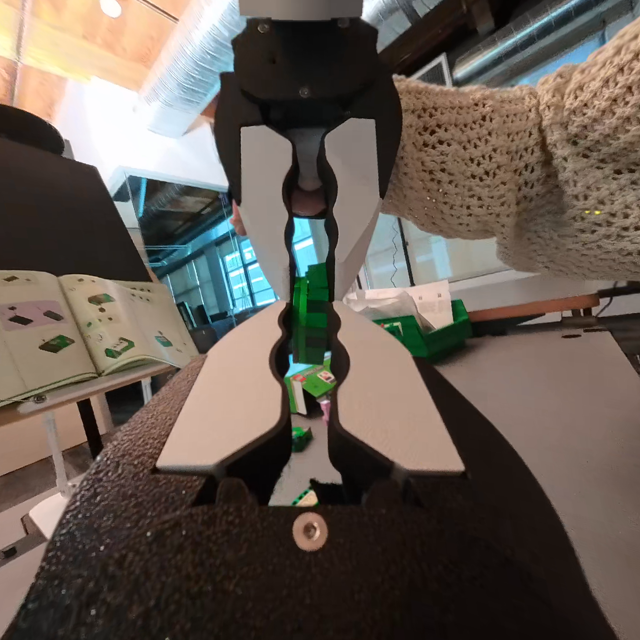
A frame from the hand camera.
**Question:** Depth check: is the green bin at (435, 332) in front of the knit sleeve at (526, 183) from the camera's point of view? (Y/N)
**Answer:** N.

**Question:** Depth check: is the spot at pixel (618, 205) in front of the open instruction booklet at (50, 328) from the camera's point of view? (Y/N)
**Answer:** Y.

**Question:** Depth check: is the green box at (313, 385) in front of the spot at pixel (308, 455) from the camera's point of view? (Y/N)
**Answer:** N.

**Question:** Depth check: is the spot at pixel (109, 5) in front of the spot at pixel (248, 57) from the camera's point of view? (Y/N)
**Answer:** N.

